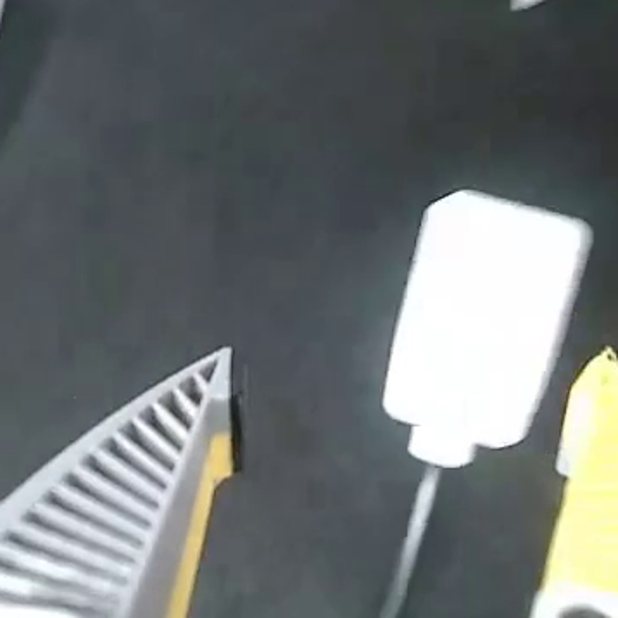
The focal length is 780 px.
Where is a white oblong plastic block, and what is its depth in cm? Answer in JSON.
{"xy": [498, 264], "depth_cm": 17.3}
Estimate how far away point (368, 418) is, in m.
0.193
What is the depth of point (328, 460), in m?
0.194
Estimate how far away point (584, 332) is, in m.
0.184
